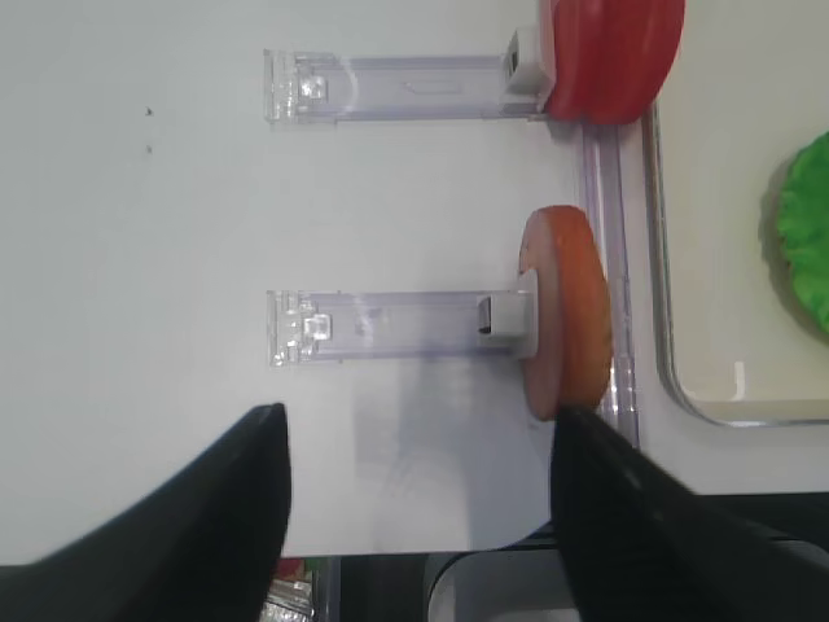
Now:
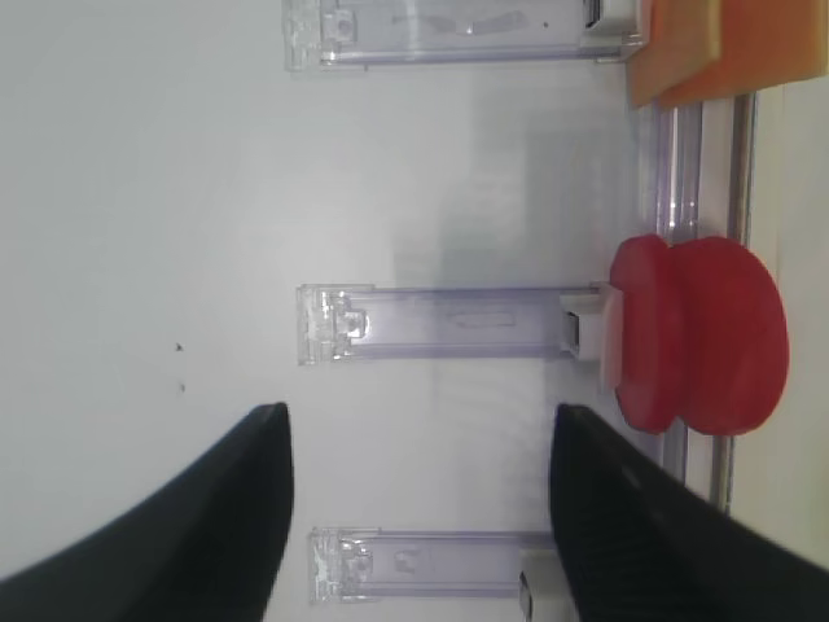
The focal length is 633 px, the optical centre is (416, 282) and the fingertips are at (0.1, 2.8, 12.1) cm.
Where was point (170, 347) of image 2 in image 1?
[141, 112]
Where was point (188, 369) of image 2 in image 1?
[158, 133]
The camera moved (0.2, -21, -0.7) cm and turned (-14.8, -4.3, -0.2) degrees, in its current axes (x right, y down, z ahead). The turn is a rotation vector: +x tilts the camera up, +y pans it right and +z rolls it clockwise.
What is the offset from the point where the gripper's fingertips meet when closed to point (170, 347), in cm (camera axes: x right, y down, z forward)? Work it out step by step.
Same point in image 1: (141, 112)
Lens distortion: small
Corrected for the turn = (141, 112) rotated by (14.8, 4.3, 0.2) degrees = (170, -73)
Disparity in y = -73 - 347 = -420 px
Pixels from centre = -73 - 282 = -355 px
Depth = (focal length * move down - pixels from centre * move ahead) / disparity = (633 * (-21) - (-355) * (-0.7)) / (-420) = (-13293 - 248.5) / (-420) = -13541.5 / (-420) = 32.2 cm
Right of the camera = (x - centre x) * depth / focal length = (170 - 416) * 32.2 / 633 = -12.5 cm
Down from the camera = (y - centre y) * depth / focal length = (347 - 282) * 32.2 / 633 = 3.3 cm
From the fingertips = (right, down, depth) - fingertips = (-12.5, 3.3, 32.2) - (0.1, 2.8, 12.1) = (-12.6, 0.5, 20.1) cm
Between the fingers? no
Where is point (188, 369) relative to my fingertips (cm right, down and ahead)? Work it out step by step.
Same point in image 1: (158, 133)
Lens distortion: small
Corrected for the turn = (158, 133) rotated by (14.8, 4.3, 0.2) degrees = (190, -49)
Disparity in y = -49 - 369 = -418 px
Pixels from centre = -49 - 282 = -331 px
Depth = (focal length * move down - pixels from centre * move ahead) / disparity = (633 * (-21) - (-331) * (-0.7)) / (-418) = (-13293 - 231.7) / (-418) = -13524.7 / (-418) = 32.4 cm
Right of the camera = (x - centre x) * depth / focal length = (188 - 416) * 32.4 / 633 = -11.7 cm
Down from the camera = (y - centre y) * depth / focal length = (369 - 282) * 32.4 / 633 = 4.5 cm
From the fingertips = (right, down, depth) - fingertips = (-11.7, 4.5, 32.4) - (0.1, 2.8, 12.1) = (-11.8, 1.7, 20.3) cm
Between the fingers? no
